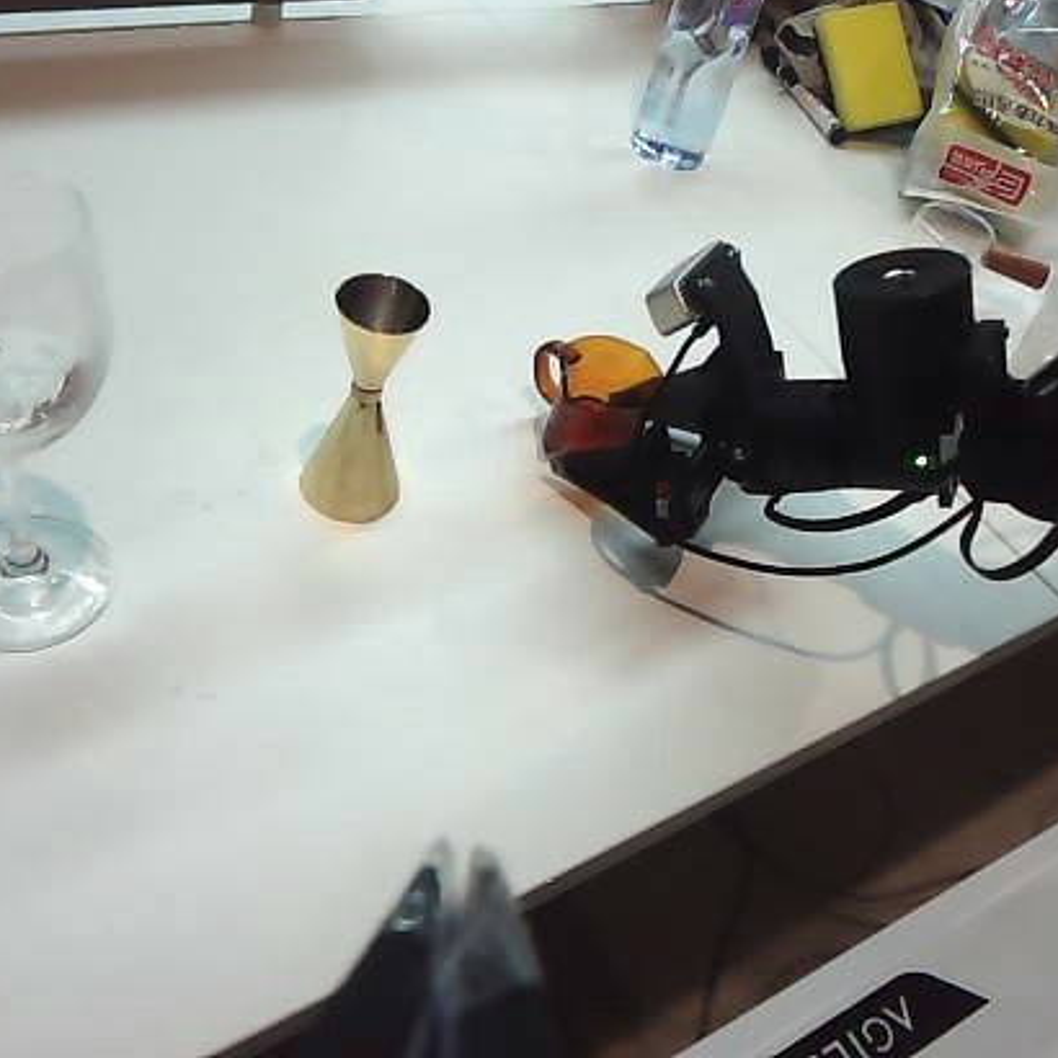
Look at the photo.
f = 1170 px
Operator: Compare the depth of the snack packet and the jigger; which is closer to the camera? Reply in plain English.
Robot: The jigger is the nearer one.
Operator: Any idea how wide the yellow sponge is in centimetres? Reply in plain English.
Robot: I'd put it at 7.2 centimetres.
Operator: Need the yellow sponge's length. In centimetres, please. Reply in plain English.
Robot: It measures roughly 10.6 centimetres.
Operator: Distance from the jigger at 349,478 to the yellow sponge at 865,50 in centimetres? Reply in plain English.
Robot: The distance is about 66.5 centimetres.
